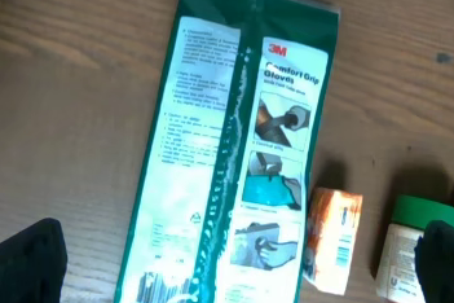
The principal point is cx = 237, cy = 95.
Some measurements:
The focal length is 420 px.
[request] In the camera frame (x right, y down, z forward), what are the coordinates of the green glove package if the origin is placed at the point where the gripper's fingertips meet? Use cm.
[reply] (-1.9, 9.6, 21.5)
